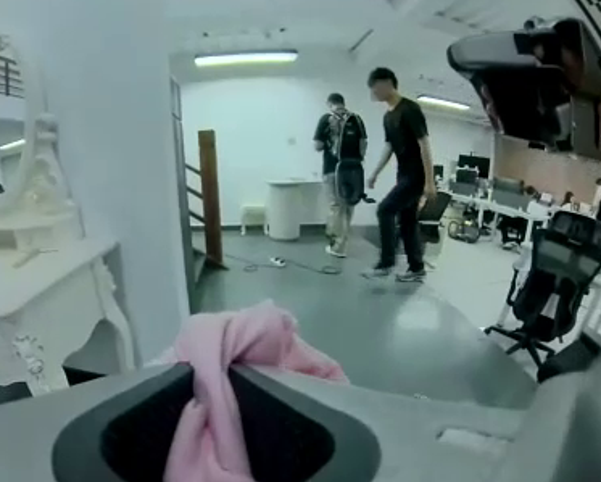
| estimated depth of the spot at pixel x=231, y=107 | 299.7 centimeters |
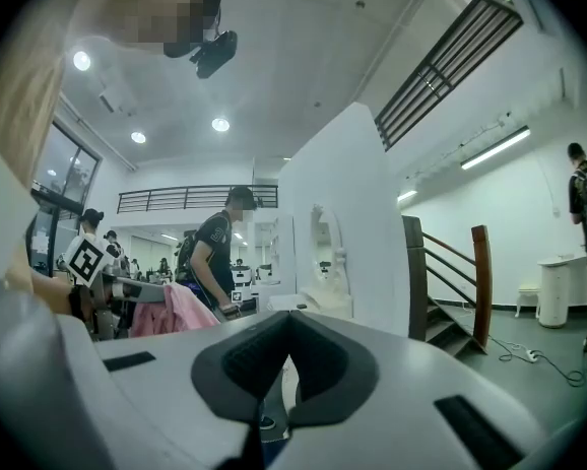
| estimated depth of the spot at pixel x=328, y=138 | 117.2 centimeters |
